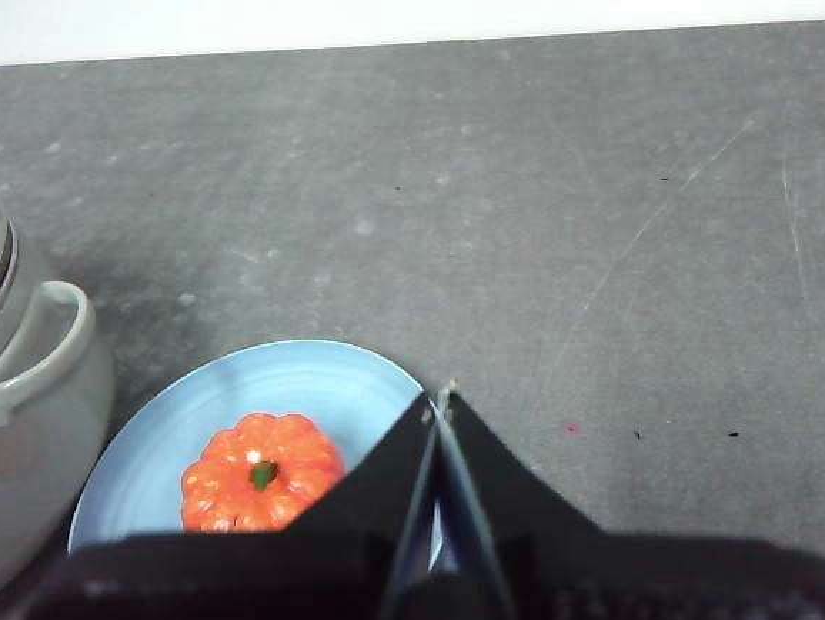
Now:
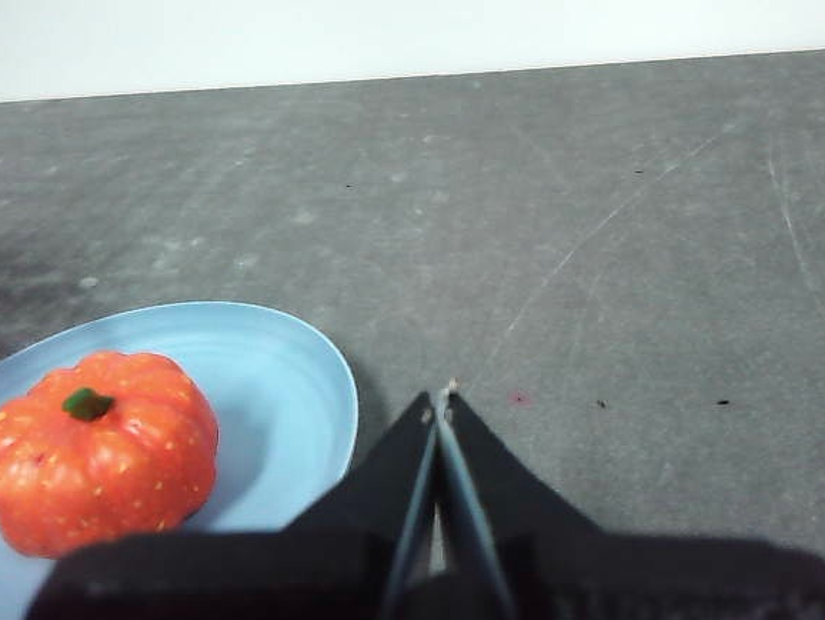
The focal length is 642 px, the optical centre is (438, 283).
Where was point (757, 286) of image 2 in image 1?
[765, 317]
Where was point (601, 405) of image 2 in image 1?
[637, 435]
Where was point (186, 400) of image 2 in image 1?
[328, 458]
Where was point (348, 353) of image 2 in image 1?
[427, 383]
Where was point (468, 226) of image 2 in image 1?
[514, 241]
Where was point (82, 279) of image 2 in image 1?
[179, 295]
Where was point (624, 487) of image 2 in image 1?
[656, 511]
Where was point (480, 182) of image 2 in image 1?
[519, 187]
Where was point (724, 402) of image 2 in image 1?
[734, 434]
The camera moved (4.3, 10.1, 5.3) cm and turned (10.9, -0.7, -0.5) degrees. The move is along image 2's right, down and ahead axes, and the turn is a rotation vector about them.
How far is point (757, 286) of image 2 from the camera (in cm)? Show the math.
In image 1: (765, 317)
Lens distortion: small
Without the rotation = (765, 317) rotated by (-10.9, 0.7, 0.5) degrees = (784, 446)
Disparity in y = 446 − 286 = 160 px
Pixels from centre = 446 − 283 = 163 px
Depth = (focal length × move down − pixels from centre × move ahead) ÷ disparity = (642 × 10.1 − 163 × 5.3) ÷ 160 = (6484.2 − 863.9) ÷ 160 = 5620.3 ÷ 160 = 35.1 cm
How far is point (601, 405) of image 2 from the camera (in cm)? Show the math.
In image 1: (637, 435)
Lens distortion: small
Without the rotation = (637, 435) rotated by (-10.9, 0.7, 0.5) degrees = (657, 575)
Disparity in y = 575 − 405 = 170 px
Pixels from centre = 575 − 283 = 292 px
Depth = (focal length × move down − pixels from centre × move ahead) ÷ disparity = (642 × 10.1 − 292 × 5.3) ÷ 170 = (6484.2 − 1547.6) ÷ 170 = 4936.6 ÷ 170 = 29.0 cm
